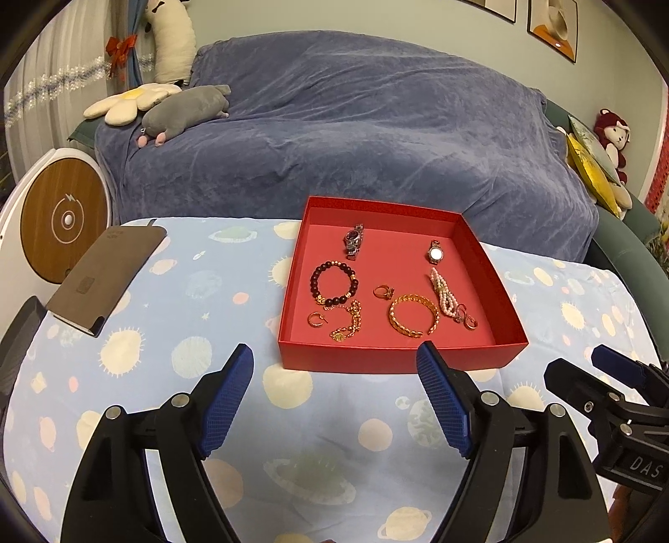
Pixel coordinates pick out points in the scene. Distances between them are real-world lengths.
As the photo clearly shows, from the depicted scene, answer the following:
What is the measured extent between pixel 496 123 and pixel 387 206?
3.688 ft

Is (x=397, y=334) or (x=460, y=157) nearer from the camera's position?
(x=397, y=334)

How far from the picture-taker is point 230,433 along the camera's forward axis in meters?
0.18

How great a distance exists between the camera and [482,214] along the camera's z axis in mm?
764

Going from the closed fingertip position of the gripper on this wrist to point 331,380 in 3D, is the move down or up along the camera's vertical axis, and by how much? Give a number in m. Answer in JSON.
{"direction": "down", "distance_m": 0.055}

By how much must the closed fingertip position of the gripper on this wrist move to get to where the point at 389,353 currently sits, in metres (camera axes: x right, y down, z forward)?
(0.043, 0.024, 0.069)

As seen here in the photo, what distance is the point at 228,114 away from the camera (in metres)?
0.95

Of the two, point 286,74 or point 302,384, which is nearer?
point 302,384

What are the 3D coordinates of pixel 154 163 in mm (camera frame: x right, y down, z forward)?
(-655, -426, 697)

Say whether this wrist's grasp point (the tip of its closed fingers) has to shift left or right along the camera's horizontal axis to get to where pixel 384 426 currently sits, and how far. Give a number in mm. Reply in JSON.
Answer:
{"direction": "right", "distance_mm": 41}

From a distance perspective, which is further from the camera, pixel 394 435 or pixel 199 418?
pixel 394 435

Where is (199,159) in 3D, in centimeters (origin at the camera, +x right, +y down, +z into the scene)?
(-45.1, -40.1, 70.4)

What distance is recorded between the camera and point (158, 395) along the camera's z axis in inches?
7.34

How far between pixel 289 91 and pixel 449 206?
2.800 feet

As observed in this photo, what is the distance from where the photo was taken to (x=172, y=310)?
0.26 meters

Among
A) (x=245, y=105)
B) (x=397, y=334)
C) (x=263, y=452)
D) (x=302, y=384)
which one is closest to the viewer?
(x=263, y=452)

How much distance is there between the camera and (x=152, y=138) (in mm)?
732

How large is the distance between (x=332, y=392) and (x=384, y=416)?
0.05m

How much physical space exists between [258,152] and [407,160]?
18.20 inches

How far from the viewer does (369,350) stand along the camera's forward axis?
0.20 meters

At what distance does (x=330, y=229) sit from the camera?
38.3cm

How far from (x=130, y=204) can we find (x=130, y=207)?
0.02 m

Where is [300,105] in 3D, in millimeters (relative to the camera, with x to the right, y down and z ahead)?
(-155, -762, 934)

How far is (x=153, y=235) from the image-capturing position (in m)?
0.33

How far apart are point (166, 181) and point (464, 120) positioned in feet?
4.16

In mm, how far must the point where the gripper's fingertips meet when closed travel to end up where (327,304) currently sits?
150

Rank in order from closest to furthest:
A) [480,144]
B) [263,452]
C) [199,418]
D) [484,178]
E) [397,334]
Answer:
[199,418] → [263,452] → [397,334] → [484,178] → [480,144]
